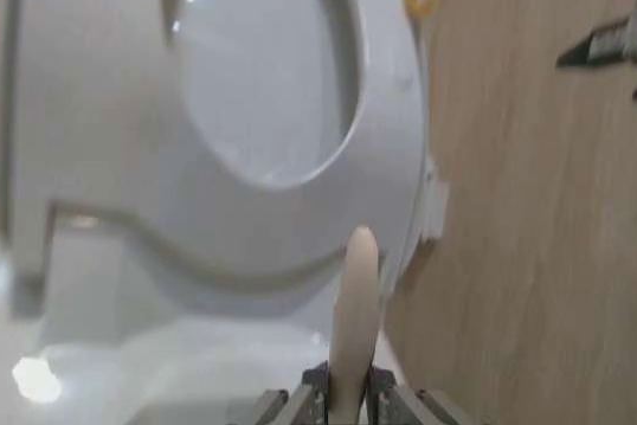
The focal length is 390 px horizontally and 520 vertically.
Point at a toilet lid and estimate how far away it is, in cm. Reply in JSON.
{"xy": [243, 118], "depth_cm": 42.2}
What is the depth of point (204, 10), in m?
0.40
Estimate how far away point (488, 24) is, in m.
0.72
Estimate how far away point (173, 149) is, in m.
0.33
